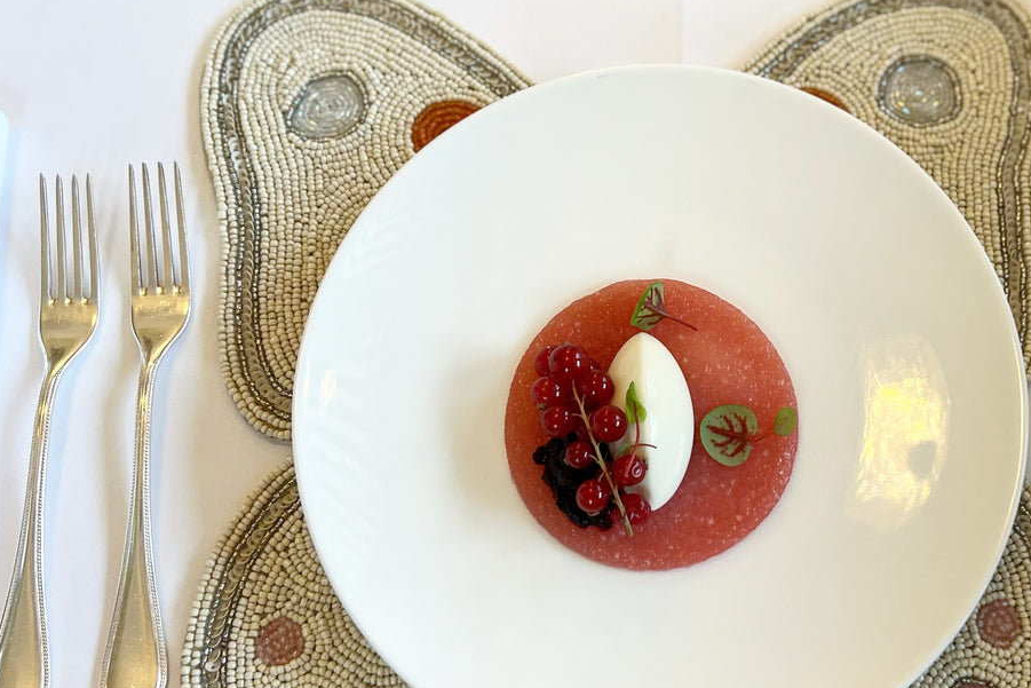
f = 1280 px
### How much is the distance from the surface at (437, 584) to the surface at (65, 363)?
Close to 18.5 centimeters.

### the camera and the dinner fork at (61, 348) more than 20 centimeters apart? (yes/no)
yes

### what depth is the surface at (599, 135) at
Maybe 49.3 centimeters.

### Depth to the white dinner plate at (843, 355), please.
About 48.0 centimeters.

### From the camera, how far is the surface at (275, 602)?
Depth: 47.7 centimeters.

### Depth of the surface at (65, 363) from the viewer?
It's about 50.7 centimeters away.

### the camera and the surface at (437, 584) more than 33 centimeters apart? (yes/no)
yes

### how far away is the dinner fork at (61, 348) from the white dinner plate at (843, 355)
approx 30.8 centimeters

